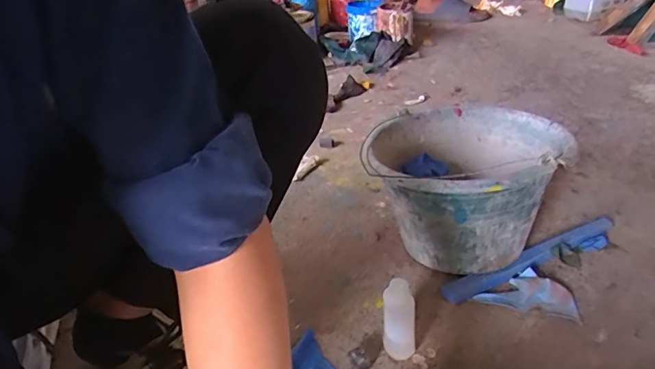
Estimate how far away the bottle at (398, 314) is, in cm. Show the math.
Opposite edges: (398, 277), (399, 360)
Physical size ≈ 8.8 cm
Size in pixels = √((399 - 398)² + (360 - 277)²) = 83 px
Focal length ≈ 470 px
Distance from the camera = focal length × physical size / size in pixels = 470 × 8.8 / 83 = 49.8 cm
